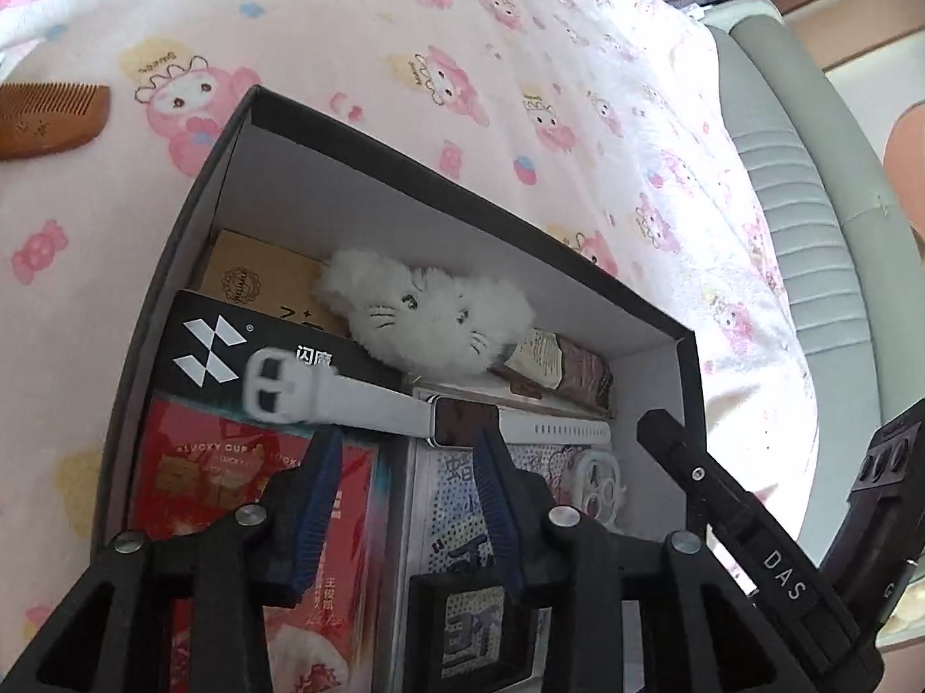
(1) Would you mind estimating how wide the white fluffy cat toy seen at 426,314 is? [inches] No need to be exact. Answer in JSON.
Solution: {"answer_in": 2}
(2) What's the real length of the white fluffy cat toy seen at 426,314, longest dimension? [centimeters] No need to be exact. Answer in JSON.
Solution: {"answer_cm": 10}
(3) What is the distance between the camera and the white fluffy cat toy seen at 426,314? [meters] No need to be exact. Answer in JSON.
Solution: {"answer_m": 0.17}
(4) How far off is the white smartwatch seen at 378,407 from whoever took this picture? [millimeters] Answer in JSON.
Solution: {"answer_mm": 163}
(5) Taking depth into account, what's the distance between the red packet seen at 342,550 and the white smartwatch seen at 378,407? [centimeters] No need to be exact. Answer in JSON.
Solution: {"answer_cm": 6}
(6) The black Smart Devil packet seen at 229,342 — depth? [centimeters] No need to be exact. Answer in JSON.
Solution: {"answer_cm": 15}
